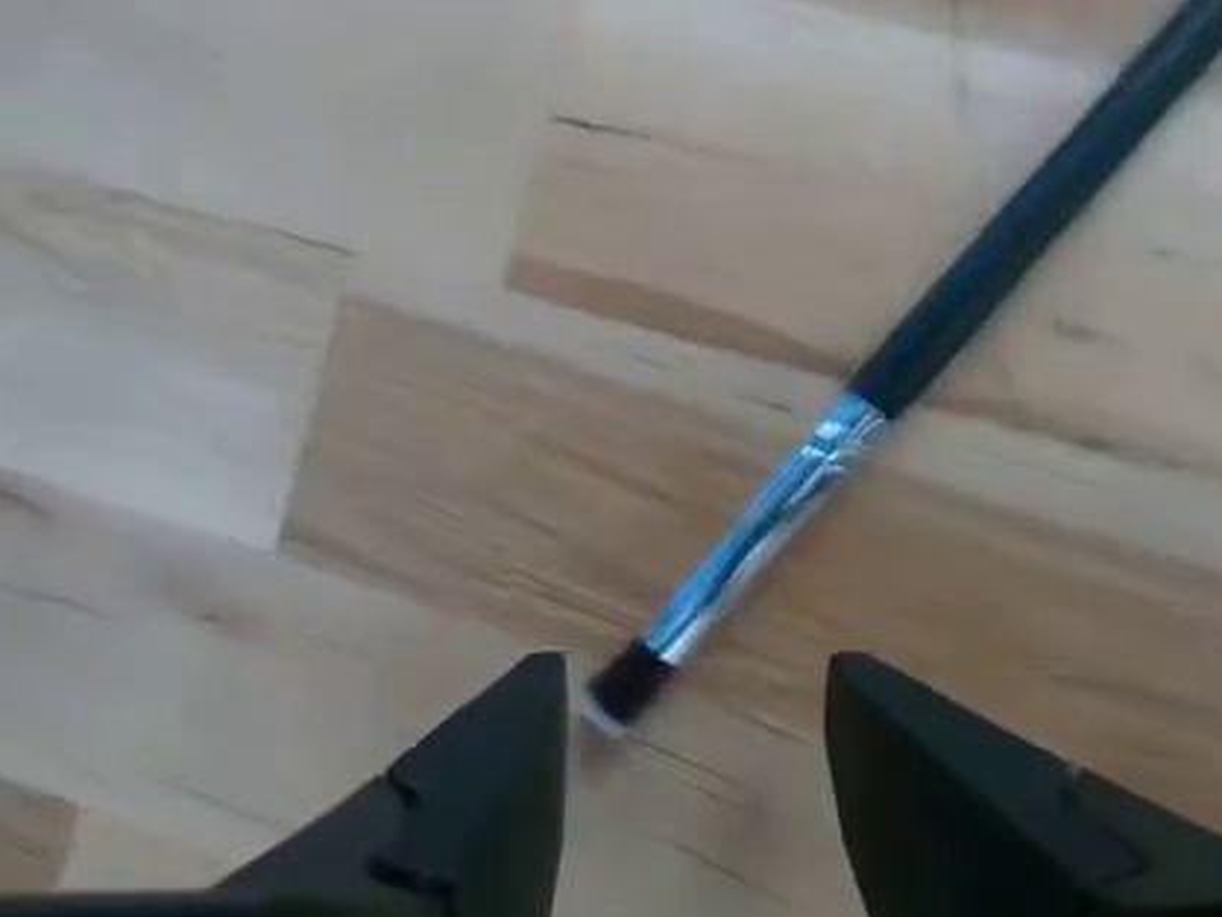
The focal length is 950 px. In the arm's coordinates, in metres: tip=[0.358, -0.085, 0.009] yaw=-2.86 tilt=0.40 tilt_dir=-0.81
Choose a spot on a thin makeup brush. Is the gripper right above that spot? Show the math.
Thin makeup brush: at (927, 323)
Spot straight below the gripper: (725, 664)
Error right in the image ~ 0.026 m
Error up in the image ~ 0.043 m
Image right, in the arm's axes = (cos(yaw), sin(yaw)) = (cos(-2.86), sin(-2.86)) = (-0.961, -0.278)
Image up, in the arm's axes = (-sin(yaw), cos(yaw)) = (0.278, -0.961)
Move = error right * image right + error up * image up = 0.026 * (-0.961, -0.278) + 0.043 * (0.278, -0.961) = (-0.013, -0.049) m
Goal = tip + move = (0.358, -0.085) + (-0.013, -0.049) = (0.345, -0.134) m
Distance to move = sqrt((-0.013)**2 + (-0.049)**2) = 0.051 m
Lined up (within 0.02 m)? 0.051 >= 0.02, so no
